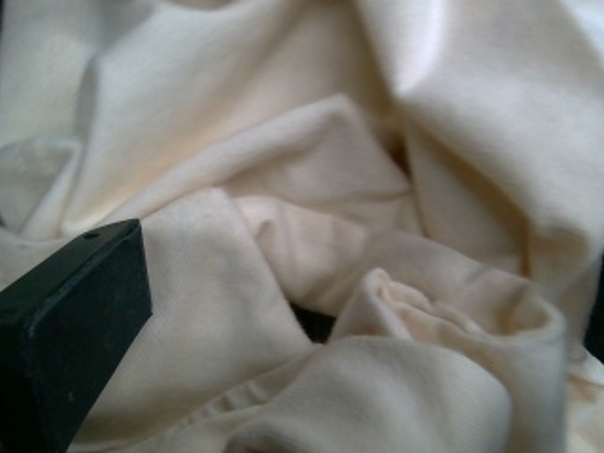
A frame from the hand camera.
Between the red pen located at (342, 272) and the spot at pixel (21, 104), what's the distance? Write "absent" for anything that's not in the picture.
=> absent
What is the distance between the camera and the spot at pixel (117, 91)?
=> 10.1 cm.
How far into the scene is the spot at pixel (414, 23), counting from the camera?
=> Estimated at 9.5 cm.
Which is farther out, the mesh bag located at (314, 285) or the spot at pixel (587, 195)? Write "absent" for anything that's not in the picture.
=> absent
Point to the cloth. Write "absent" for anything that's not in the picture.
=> (361, 234)
